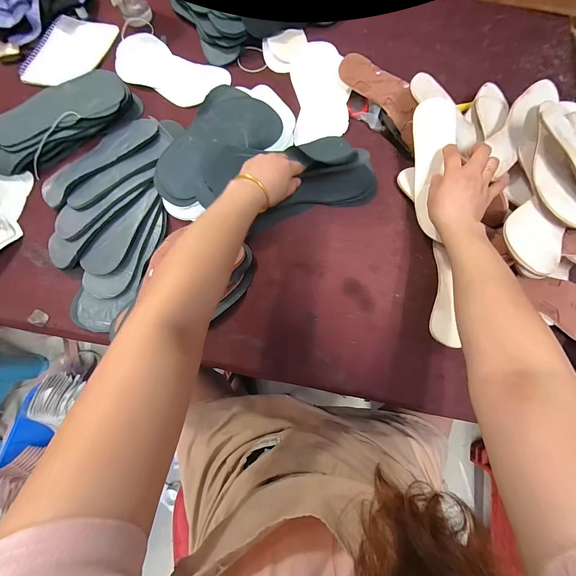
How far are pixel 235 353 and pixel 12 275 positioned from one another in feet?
1.381

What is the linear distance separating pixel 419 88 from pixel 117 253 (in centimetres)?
56.0

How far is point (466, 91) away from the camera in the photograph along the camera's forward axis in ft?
1.798

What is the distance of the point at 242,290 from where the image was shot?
45.8 cm

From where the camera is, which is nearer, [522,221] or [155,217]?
[522,221]

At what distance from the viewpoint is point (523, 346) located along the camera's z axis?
243mm

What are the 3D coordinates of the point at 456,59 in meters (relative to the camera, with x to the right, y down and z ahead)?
(0.358, -0.484, 0.577)

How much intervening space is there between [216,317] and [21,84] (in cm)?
71.0

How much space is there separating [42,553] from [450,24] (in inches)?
38.18

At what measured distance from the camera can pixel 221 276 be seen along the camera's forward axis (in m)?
0.279

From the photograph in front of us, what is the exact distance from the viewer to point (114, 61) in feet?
1.963

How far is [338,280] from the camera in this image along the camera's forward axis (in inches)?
18.16

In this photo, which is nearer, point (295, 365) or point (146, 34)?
point (295, 365)

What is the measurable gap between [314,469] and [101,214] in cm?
51.4

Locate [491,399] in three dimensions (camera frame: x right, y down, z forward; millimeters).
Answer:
(182, 100, 243)

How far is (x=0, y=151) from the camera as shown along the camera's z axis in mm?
497

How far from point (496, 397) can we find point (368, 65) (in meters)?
0.589

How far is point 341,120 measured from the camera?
53.9 centimetres

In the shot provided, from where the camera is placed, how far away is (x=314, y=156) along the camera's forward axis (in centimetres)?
47.6

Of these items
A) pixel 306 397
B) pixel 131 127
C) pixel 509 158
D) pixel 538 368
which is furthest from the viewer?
pixel 306 397

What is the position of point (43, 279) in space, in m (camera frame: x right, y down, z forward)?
(-0.429, -0.015, 0.478)

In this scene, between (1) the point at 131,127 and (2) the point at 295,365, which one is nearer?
(2) the point at 295,365

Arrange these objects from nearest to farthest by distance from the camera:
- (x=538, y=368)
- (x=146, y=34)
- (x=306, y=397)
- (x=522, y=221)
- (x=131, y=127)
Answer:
(x=538, y=368)
(x=522, y=221)
(x=131, y=127)
(x=146, y=34)
(x=306, y=397)
